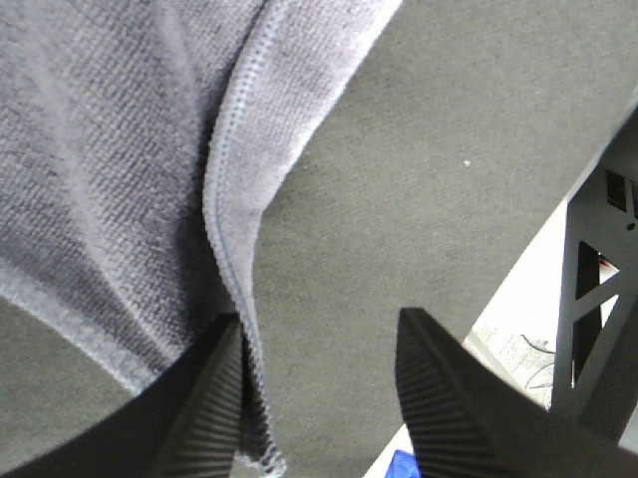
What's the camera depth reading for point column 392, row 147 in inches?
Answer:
Its depth is about 6.1in.
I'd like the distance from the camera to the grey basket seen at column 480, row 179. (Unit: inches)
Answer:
I can't tell, because I don't see any grey basket.
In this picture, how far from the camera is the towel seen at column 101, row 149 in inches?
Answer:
Maybe 4.5in.
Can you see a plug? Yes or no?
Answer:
no
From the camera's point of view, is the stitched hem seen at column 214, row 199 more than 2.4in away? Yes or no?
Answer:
yes
